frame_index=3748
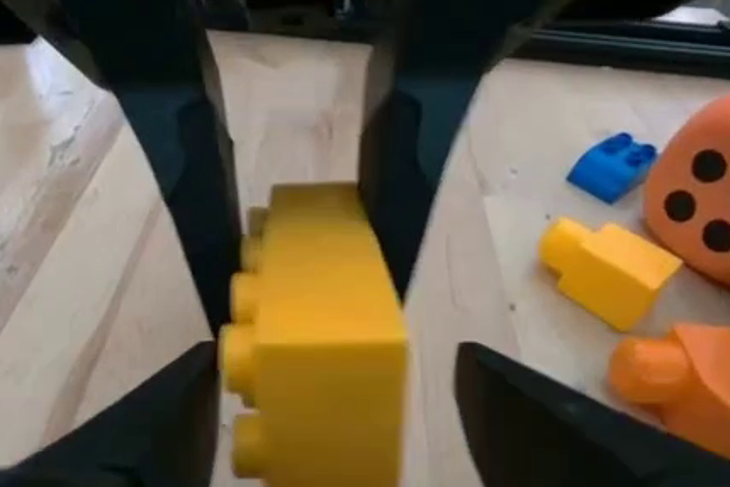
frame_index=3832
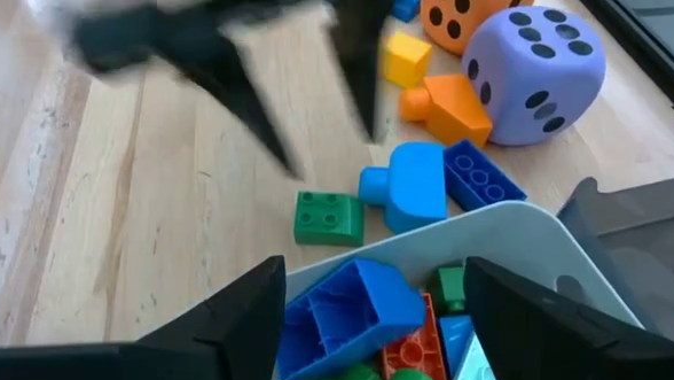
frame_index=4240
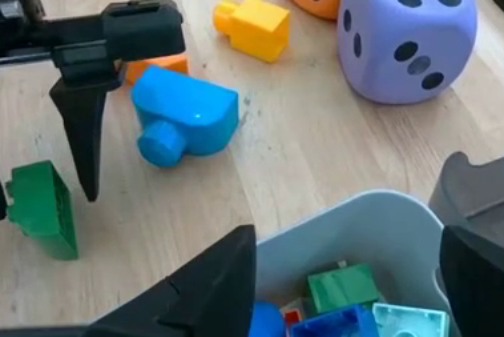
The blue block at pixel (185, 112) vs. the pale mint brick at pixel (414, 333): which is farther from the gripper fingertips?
The blue block.
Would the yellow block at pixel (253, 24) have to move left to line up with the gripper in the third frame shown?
No.
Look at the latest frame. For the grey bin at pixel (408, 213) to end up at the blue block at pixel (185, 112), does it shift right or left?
Left.
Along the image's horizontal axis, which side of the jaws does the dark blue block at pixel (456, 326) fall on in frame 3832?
Right.
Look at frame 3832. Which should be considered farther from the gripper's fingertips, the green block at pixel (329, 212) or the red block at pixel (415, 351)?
The green block.
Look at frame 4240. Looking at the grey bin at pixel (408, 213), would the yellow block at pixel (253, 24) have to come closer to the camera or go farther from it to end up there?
Closer.
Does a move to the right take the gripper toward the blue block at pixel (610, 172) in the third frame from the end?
Yes.
